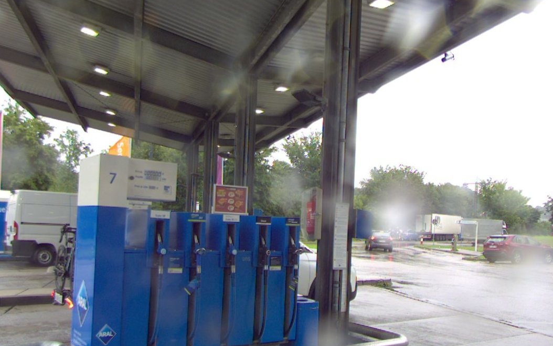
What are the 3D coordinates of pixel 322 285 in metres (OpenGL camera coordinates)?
(0.57, -1.34, -6.36)

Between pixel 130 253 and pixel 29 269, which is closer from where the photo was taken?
pixel 130 253

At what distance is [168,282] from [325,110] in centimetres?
294

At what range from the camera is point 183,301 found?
16.4 feet

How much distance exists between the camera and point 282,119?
19658 millimetres

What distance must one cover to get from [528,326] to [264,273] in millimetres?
4569

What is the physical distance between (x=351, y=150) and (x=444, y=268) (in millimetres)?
13933

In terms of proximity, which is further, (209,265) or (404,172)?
(404,172)

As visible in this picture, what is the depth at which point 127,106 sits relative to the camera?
786 inches

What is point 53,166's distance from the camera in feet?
140

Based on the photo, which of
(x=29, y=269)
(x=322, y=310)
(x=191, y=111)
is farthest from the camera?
(x=191, y=111)

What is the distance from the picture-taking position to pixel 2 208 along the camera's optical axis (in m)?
18.4

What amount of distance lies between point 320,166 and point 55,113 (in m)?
20.6

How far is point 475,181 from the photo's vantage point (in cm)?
8148

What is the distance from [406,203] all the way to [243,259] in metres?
76.3

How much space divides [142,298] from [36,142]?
133 feet

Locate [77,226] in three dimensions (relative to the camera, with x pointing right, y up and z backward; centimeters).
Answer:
(-186, -48, -470)

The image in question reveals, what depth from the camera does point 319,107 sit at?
6.55 meters

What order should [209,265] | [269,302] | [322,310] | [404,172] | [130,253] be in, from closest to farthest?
[130,253]
[209,265]
[269,302]
[322,310]
[404,172]

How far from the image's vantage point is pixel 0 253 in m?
18.0

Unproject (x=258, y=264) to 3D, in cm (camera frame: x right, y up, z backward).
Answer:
(-19, -94, -547)

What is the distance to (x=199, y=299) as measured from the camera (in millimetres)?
5058

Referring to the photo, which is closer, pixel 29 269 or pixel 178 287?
pixel 178 287
